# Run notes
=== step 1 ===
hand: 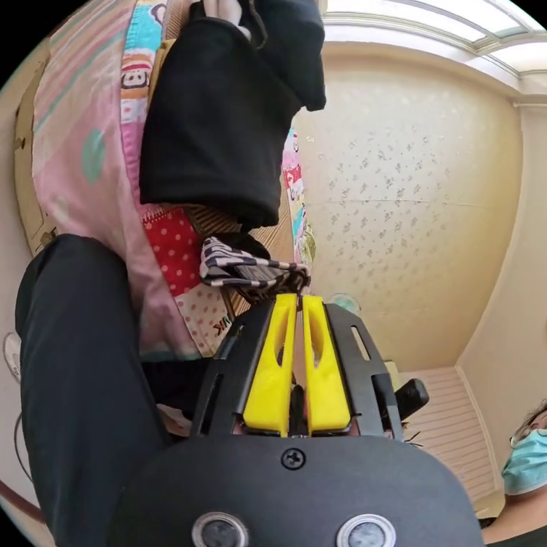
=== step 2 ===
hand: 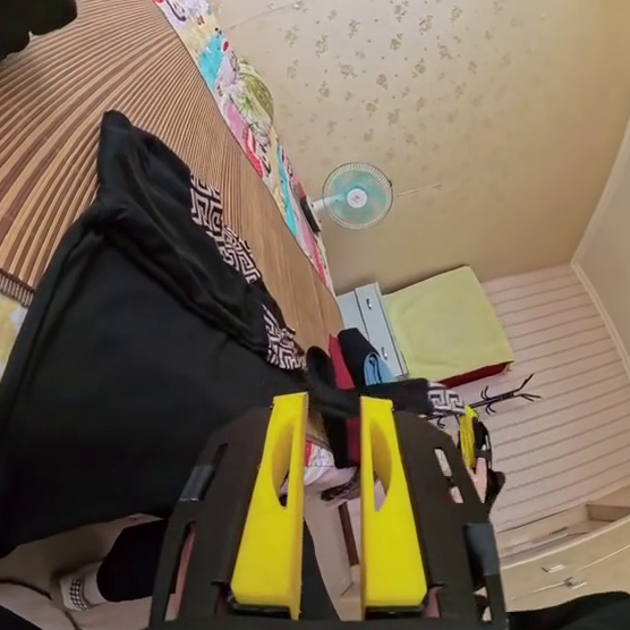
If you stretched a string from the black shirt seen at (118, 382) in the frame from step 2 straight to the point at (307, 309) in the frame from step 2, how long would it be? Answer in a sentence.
The 3D distance between the black shirt seen at (118, 382) in the frame from step 2 and the point at (307, 309) in the frame from step 2 comes to 3.1 ft.
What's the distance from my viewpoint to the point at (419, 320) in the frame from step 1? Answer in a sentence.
Along the camera's viewing axis, the point at (419, 320) in the frame from step 1 is 8.4 ft out.
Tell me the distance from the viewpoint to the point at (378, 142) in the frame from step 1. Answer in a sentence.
The distance from the camera to the point at (378, 142) in the frame from step 1 is 5.8 ft.
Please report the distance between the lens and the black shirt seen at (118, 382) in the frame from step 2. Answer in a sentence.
The estimated depth of the black shirt seen at (118, 382) in the frame from step 2 from the camera is 0.8 ft.
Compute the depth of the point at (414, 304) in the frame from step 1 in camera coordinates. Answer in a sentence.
The distance from the camera to the point at (414, 304) in the frame from step 1 is 8.1 ft.
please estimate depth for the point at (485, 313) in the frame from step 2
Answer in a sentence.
The camera is separated from the point at (485, 313) in the frame from step 2 by 9.6 ft.
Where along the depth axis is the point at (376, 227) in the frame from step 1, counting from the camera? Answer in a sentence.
The point at (376, 227) in the frame from step 1 lies at roughly 7.0 ft from the camera.
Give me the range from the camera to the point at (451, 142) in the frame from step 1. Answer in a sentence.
The distance between the lens and the point at (451, 142) in the frame from step 1 is 4.9 ft.
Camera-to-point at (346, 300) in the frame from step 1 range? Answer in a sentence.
The point at (346, 300) in the frame from step 1 is at a depth of 7.5 ft.
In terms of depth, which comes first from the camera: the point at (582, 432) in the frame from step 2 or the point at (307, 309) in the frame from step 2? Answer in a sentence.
Checking the point at (582, 432) in the frame from step 2 against the point at (307, 309) in the frame from step 2, the one with less depth is the point at (307, 309) in the frame from step 2.
